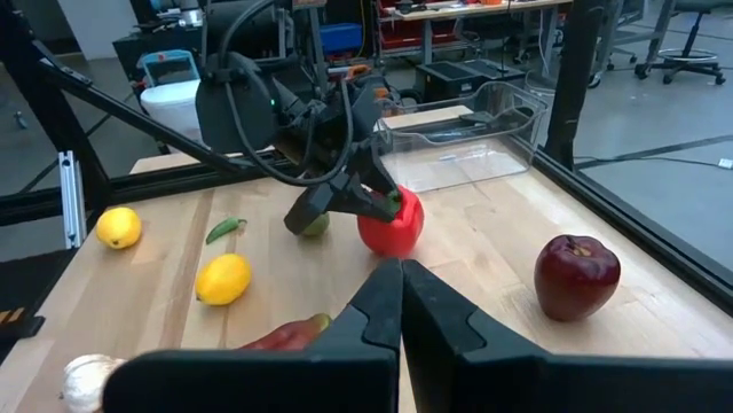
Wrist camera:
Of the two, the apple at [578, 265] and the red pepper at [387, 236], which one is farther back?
The red pepper.
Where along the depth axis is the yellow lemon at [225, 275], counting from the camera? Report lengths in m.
0.406 meters.
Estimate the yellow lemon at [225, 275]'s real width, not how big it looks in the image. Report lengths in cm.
6.2 centimeters.
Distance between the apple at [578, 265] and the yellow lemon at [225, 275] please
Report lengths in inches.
13.9 inches.
